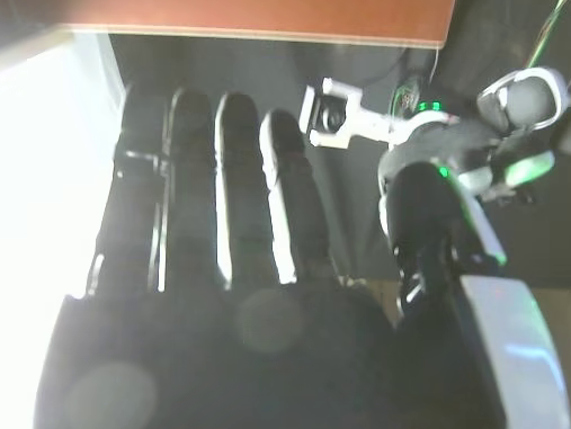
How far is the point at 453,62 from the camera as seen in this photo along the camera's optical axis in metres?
0.700

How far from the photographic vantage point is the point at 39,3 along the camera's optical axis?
0.241 meters

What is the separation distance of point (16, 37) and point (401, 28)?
236mm

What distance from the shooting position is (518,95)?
0.209m

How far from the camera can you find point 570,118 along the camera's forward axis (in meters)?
0.461

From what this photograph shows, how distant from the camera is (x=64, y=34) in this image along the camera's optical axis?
0.872 feet

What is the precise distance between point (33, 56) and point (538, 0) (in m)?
0.776

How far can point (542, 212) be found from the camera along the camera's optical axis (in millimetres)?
907

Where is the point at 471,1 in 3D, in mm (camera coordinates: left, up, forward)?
(-334, 386, 630)

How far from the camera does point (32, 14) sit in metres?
0.237

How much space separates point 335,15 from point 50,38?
0.190 metres

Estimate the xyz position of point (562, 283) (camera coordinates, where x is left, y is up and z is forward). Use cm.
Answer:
(-89.7, -21.9, 105.4)

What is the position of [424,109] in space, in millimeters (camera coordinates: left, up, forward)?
(-127, 97, 326)

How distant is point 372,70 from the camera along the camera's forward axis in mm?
733

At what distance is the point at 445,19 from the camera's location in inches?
8.82

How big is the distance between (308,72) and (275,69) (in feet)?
0.216
